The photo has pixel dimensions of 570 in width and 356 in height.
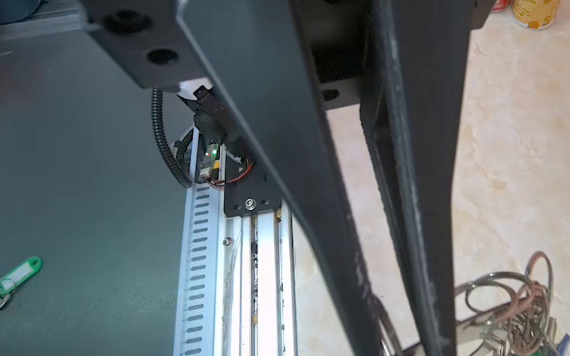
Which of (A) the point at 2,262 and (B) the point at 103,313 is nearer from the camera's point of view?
(B) the point at 103,313

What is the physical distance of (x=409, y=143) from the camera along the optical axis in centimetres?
7.4

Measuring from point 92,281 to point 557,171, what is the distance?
23.24 inches

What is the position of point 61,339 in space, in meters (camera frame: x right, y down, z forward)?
(-0.233, 0.168, 0.562)

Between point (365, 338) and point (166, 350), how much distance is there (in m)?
0.486

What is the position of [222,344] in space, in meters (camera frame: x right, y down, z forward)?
(-0.060, 0.172, 0.503)

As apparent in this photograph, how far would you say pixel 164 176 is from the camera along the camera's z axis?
61.9 centimetres

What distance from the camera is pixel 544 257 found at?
0.421 metres

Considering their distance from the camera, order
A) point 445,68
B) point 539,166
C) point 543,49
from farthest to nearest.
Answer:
point 543,49
point 539,166
point 445,68

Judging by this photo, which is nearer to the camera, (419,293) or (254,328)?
(419,293)

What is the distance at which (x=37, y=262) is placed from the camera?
0.611 metres

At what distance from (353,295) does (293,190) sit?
0.071 ft

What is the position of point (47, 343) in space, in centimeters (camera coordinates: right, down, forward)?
(-24.7, 17.0, 56.5)

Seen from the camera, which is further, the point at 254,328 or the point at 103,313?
the point at 103,313

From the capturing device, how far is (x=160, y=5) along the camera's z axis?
8.6 cm

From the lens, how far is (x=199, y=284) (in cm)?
54.0

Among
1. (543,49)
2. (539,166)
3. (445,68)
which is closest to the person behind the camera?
(445,68)

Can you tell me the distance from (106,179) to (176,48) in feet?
1.881

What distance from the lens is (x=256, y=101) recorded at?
0.247ft

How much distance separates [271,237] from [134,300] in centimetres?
16.6

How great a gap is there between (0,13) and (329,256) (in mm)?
886

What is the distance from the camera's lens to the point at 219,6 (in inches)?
2.95

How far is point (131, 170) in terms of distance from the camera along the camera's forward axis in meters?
0.637
